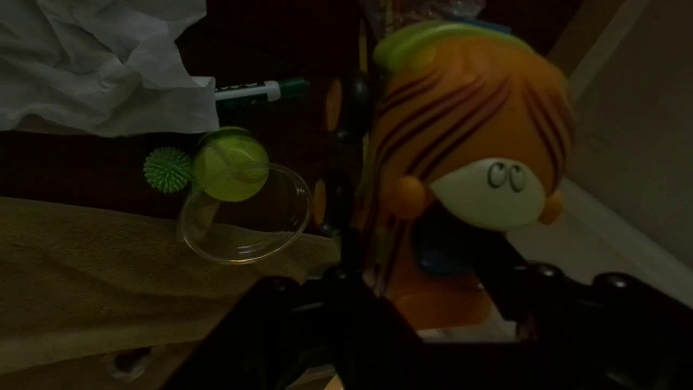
width of the spiky ball near <168, 169> (mm)? Answer: 38 mm
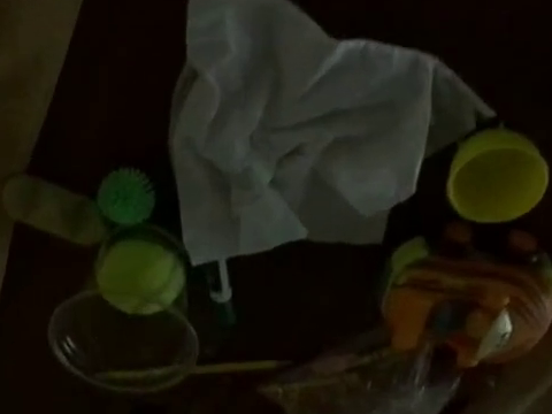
width of the spiky green ball near <128, 196> (mm)? Answer: 39 mm
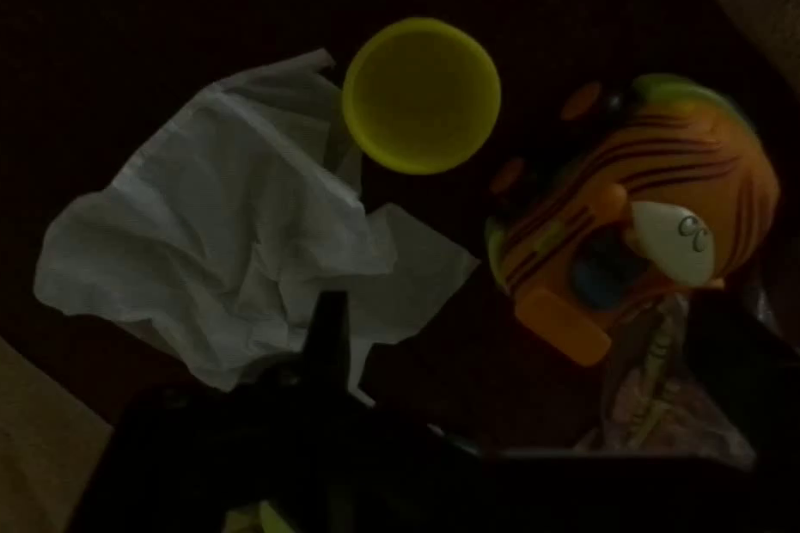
width of the yellow cup near <421, 96> (mm)? Answer: 59 mm
